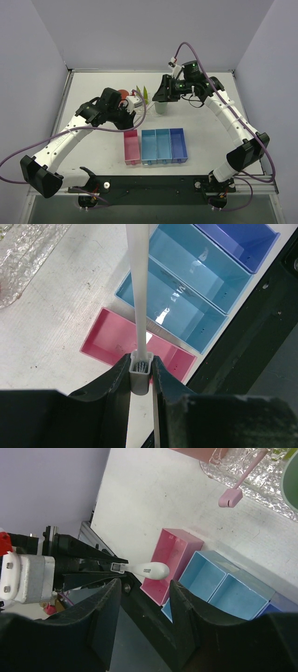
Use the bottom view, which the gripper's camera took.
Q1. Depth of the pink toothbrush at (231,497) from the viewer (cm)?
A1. Roughly 24.6 cm

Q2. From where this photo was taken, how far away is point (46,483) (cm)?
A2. Roughly 61.2 cm

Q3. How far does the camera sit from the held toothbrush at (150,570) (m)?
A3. Roughly 0.164 m

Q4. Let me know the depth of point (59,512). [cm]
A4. Roughly 70.1 cm

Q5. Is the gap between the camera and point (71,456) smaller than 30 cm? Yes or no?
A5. No

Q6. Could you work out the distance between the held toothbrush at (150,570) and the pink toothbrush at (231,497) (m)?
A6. Roughly 0.166 m

